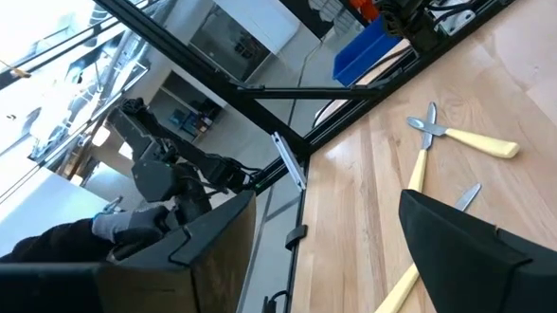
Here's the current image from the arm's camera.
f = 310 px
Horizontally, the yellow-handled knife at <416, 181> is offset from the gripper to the right.
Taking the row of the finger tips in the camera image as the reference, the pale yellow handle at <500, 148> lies above it.
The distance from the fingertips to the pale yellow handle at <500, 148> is 33.7 centimetres.
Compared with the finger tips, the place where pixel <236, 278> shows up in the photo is lower.
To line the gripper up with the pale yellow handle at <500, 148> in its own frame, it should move 22.8 centimetres to the right and 6.7 centimetres down.
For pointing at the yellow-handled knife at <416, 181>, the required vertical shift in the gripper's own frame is down.
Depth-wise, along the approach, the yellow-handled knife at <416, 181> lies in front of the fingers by 29.0 centimetres.
